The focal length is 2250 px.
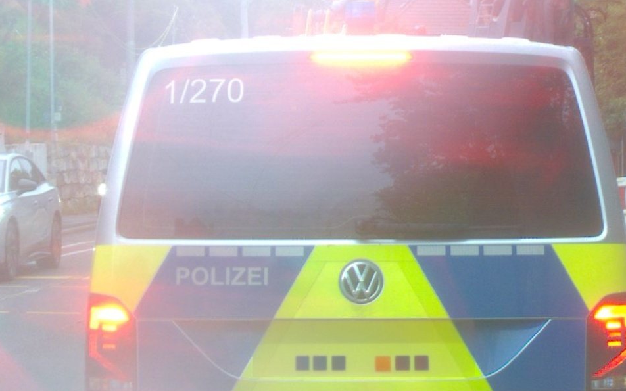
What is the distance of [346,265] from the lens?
697cm

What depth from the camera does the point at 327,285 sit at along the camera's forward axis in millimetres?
7001

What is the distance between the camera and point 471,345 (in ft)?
23.1

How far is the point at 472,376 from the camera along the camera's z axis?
6995 millimetres

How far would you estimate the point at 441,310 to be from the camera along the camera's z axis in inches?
274

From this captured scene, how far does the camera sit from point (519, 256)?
6.98m

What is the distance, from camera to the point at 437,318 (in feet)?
22.9
